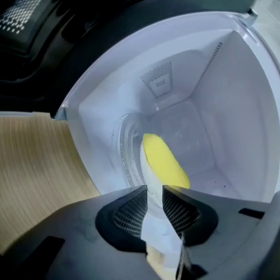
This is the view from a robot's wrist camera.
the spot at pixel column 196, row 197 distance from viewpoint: 2.3 in
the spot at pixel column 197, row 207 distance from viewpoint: 1.8 in
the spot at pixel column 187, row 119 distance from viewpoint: 10.2 in
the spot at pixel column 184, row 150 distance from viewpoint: 10.6 in
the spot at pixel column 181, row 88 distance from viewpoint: 7.8 in
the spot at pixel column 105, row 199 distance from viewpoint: 2.8 in
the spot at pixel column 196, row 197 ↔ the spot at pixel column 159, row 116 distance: 10.2 in
